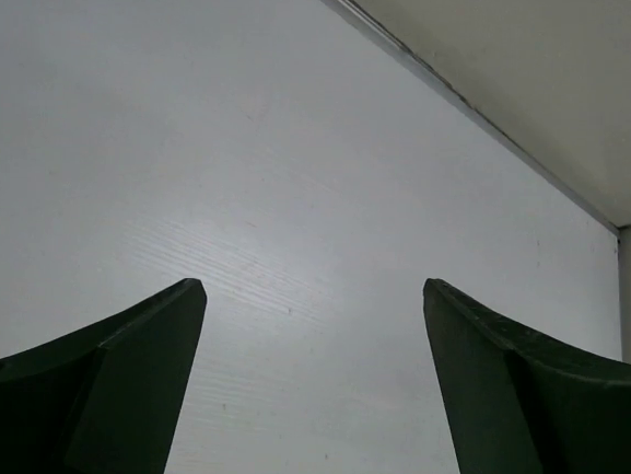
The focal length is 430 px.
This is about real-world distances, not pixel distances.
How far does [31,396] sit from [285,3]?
1.498ft

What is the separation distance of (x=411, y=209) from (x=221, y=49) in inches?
10.02

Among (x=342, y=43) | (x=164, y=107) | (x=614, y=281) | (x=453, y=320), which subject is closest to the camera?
(x=453, y=320)

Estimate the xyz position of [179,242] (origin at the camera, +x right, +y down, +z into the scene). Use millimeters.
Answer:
(-104, 4, 332)

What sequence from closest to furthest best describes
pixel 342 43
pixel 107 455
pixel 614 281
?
pixel 107 455 < pixel 342 43 < pixel 614 281

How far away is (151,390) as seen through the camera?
0.356 ft

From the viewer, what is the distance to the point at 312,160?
0.416m

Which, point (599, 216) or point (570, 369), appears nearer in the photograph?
point (570, 369)

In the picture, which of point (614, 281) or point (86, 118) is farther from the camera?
point (614, 281)

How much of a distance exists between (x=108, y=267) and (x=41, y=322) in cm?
5.2

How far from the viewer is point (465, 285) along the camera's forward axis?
509mm

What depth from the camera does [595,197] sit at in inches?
29.35

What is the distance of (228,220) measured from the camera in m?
0.357

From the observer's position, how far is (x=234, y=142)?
374mm

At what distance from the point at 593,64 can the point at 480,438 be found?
572 mm

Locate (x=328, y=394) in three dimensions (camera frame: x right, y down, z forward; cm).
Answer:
(1.2, 14.0, 37.9)

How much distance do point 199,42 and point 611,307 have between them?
0.768 metres

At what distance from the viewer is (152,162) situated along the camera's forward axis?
0.332m

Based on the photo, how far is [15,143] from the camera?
11.25 inches

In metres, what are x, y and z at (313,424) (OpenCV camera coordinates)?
(-0.002, 0.161, 0.365)

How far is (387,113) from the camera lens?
19.29 inches

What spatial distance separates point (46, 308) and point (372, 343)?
0.273 metres

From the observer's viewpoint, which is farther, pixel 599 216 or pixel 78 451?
pixel 599 216
